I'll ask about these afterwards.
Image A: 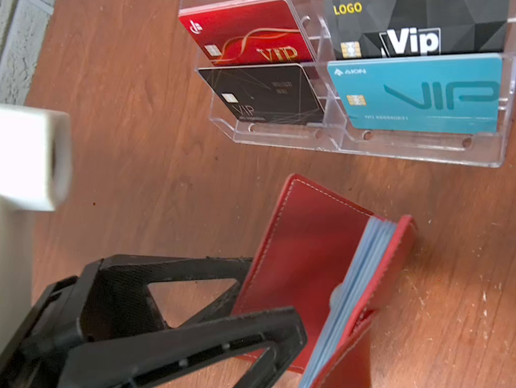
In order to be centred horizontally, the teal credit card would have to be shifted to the left.
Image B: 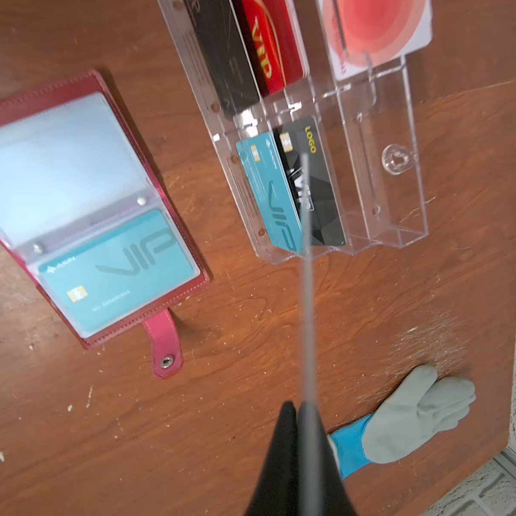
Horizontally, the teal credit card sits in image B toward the left.
